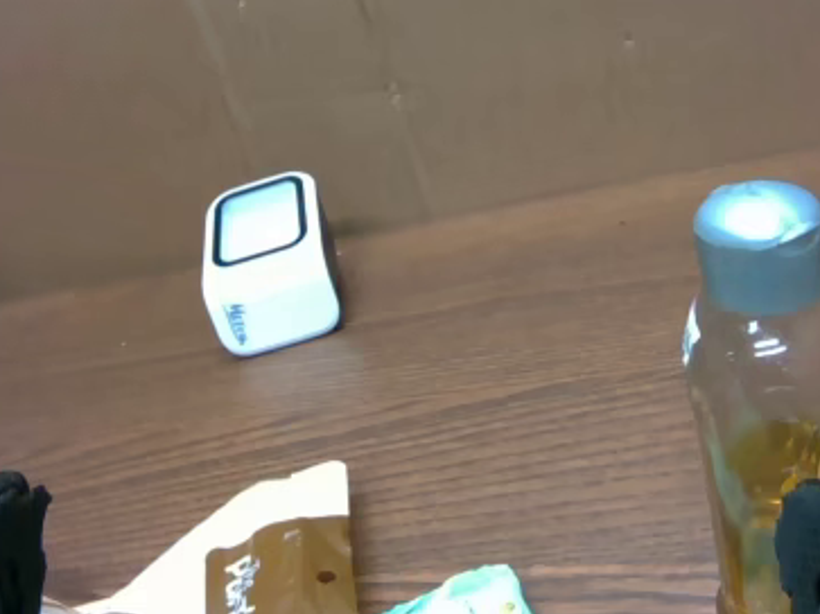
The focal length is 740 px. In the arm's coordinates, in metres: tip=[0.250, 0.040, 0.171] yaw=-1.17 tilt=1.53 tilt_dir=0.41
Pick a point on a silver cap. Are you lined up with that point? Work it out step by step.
Silver cap: at (760, 226)
Spot straight below the gripper: below the picture
Offset right in the picture ≈ 0.076 m
Offset up in the picture ≈ 0.093 m
Picture right, in the arm's axes = (cos(yaw), sin(yaw)) = (cos(-1.17), sin(-1.17)) = (0.390, -0.921)
Picture up, in the arm's axes = (-sin(yaw), cos(yaw)) = (0.921, 0.390)
Move = offset right × picture right + offset up × picture up = 0.076 × (0.390, -0.921) + 0.093 × (0.921, 0.390) = (0.115, -0.034) m
Target = tip + move = (0.250, 0.040) + (0.115, -0.034) = (0.365, 0.006) m
Distance to move = √(0.115² + (-0.034)²) = 0.120 m
Lined up (within 0.02 m)? 0.120 ≥ 0.02, so no
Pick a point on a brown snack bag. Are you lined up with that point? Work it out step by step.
Brown snack bag: at (247, 590)
Spot straight below the gripper: below the picture
Offset right in the picture ≈ -0.118 m
Offset up in the picture ≈ 0.126 m
Picture right, in the arm's axes = (cos(yaw), sin(yaw)) = (cos(-1.17), sin(-1.17)) = (0.390, -0.921)
Picture up, in the arm's axes = (-sin(yaw), cos(yaw)) = (0.921, 0.390)
Move = offset right × picture right + offset up × picture up = -0.118 × (0.390, -0.921) + 0.126 × (0.921, 0.390) = (0.070, 0.158) m
Target = tip + move = (0.250, 0.040) + (0.070, 0.158) = (0.320, 0.198) m
Distance to move = √(0.070² + 0.158²) = 0.173 m
Lined up (within 0.02 m)? 0.173 ≥ 0.02, so no
